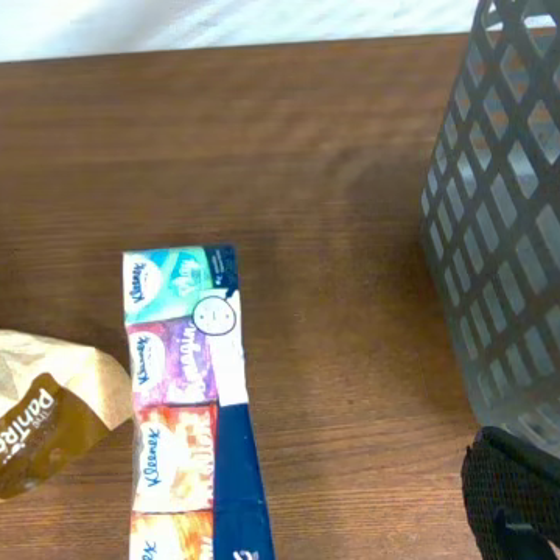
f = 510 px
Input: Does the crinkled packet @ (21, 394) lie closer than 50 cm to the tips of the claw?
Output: yes
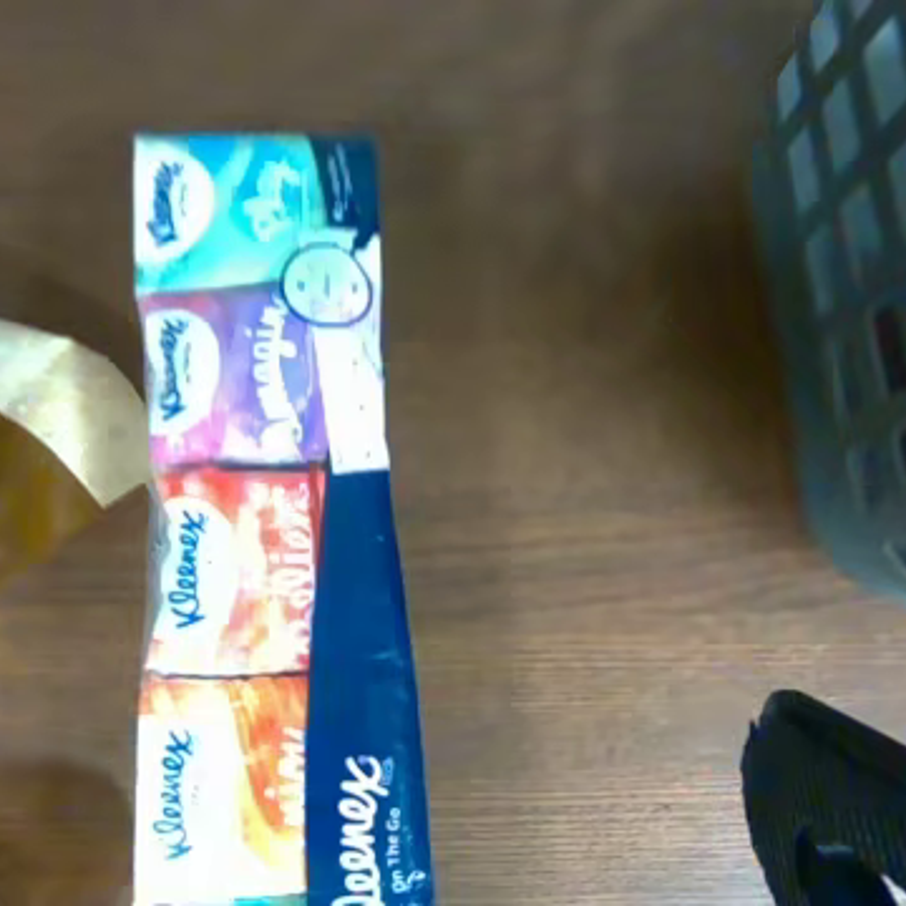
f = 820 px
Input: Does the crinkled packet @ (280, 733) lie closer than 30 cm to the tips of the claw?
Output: yes
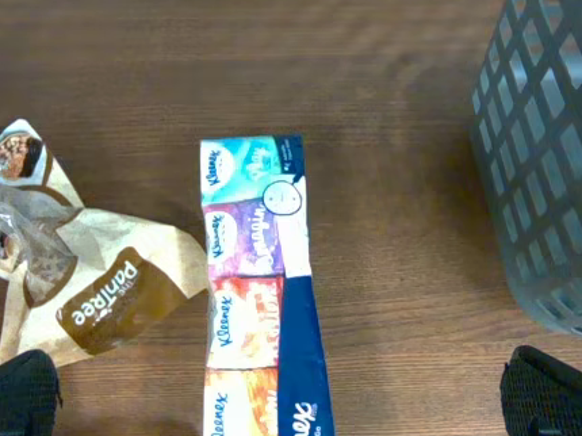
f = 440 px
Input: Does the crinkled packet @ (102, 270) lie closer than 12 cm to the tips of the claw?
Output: no
